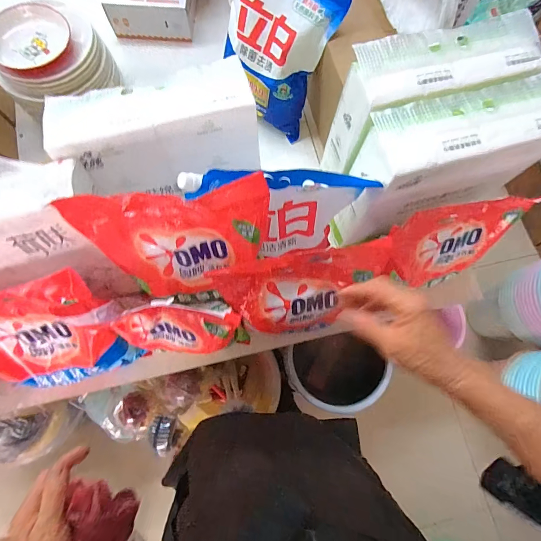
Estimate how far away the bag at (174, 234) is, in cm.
50.5
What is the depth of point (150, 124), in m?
0.465
